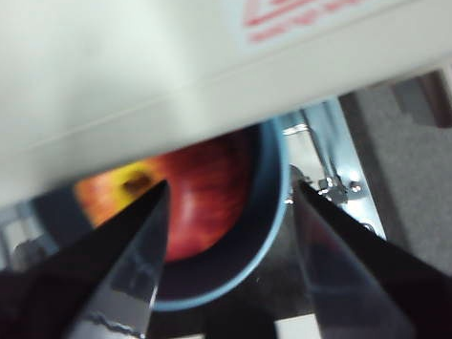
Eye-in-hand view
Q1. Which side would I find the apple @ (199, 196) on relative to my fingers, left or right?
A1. Going by the photo, left.

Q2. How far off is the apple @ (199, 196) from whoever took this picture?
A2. It's 16.3 centimeters away.

